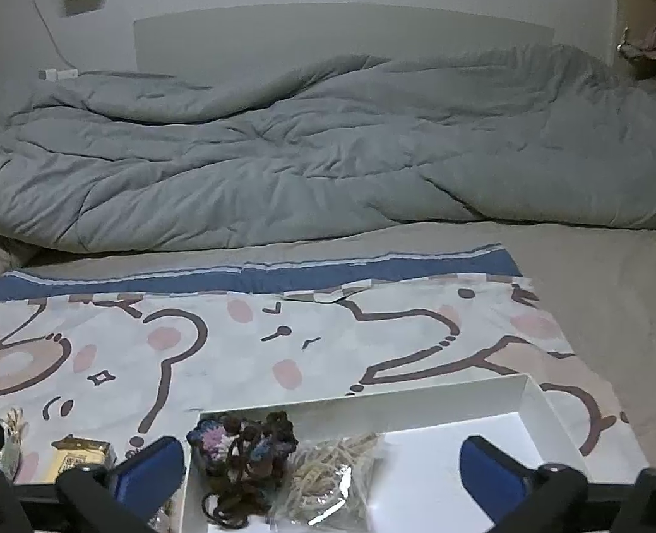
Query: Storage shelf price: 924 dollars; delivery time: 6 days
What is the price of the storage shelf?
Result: 924 dollars
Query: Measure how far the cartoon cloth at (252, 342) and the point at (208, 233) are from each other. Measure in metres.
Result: 0.30
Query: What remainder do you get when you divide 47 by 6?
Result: Dividing 47 by 6 leaves a remainder of 5.
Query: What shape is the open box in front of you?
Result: The open box is rectangular with low sides.
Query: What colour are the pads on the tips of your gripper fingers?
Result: Blue
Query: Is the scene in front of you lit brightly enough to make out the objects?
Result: Yes, clearly lit
